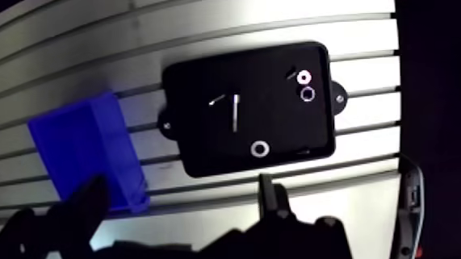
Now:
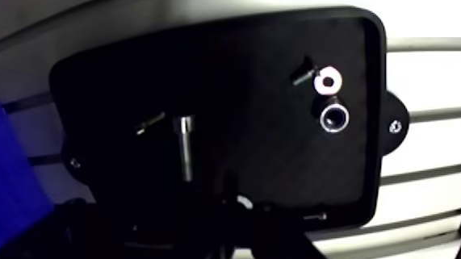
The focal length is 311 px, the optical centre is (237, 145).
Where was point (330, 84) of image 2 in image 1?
[305, 78]
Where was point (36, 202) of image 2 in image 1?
[132, 155]
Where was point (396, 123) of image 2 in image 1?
[340, 96]
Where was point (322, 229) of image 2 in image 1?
[308, 158]
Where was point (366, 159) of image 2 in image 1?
[326, 117]
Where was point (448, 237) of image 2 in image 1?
[392, 173]
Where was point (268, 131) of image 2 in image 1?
[275, 103]
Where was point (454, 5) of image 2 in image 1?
[368, 34]
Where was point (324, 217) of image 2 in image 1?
[308, 152]
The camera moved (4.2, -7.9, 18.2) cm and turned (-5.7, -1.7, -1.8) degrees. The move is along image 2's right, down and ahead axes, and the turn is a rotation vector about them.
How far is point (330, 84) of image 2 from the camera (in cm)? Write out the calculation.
In image 1: (305, 78)
Lens distortion: too large to triangulate
Depth by eye ≈ 17.5 cm
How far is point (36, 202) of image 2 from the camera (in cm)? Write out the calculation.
In image 1: (132, 155)
Lens distortion: too large to triangulate
Depth by eye ≈ 22.1 cm
